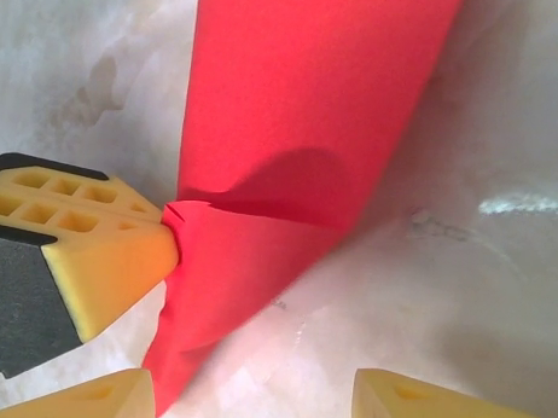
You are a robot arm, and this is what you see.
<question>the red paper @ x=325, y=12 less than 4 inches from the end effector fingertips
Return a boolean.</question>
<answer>True</answer>
